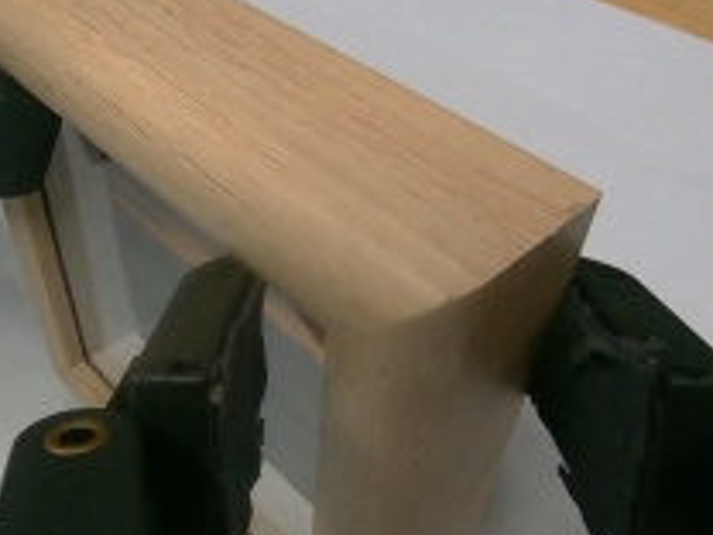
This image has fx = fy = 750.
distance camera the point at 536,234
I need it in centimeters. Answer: 7.6 cm.
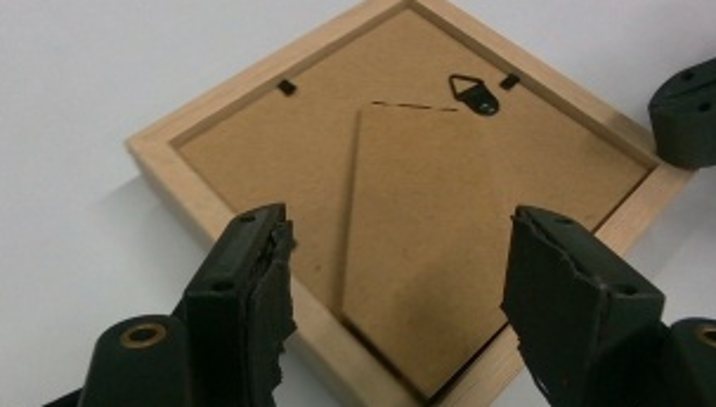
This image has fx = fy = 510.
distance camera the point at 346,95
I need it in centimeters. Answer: 16.7 cm.
